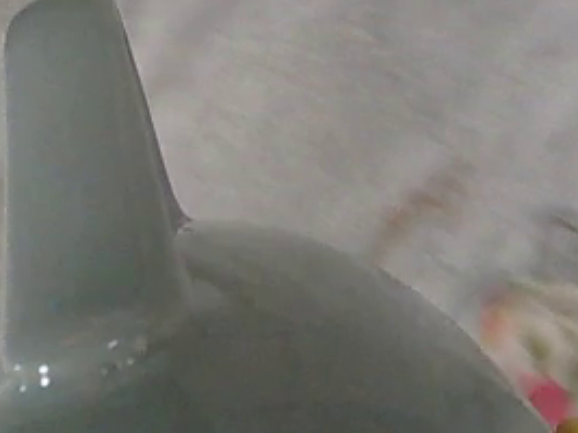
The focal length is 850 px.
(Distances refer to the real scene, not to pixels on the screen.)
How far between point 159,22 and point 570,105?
176 mm

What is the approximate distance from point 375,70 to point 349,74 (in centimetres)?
1.1

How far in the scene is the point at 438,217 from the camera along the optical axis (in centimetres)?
31.8

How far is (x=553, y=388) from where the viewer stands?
0.332 metres

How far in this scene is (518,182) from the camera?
33.6 centimetres

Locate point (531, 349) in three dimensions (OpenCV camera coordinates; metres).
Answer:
(0.089, 0.049, 0.329)

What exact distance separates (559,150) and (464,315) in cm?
8.2

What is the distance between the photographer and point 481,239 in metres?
0.326

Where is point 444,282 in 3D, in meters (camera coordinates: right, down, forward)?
(0.056, 0.023, 0.317)

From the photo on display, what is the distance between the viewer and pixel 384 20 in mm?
313

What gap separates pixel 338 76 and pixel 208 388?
0.789ft

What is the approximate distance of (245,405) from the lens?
71 millimetres

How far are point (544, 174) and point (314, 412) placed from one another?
0.948 ft

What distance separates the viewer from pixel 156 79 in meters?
0.270

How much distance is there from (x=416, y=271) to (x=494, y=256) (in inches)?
1.42

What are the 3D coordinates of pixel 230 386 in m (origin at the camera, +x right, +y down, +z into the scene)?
(-0.005, 0.014, 0.072)

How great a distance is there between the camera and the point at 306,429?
0.232 feet

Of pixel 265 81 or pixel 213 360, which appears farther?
pixel 265 81

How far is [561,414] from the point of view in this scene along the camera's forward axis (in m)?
0.334
